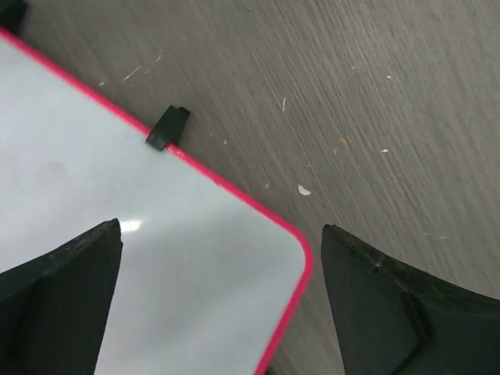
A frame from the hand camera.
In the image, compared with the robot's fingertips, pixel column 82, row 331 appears lower.
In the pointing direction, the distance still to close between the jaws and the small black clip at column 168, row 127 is 119 mm.
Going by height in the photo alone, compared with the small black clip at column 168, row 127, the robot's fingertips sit lower.
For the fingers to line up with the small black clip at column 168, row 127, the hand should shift 36 mm left.
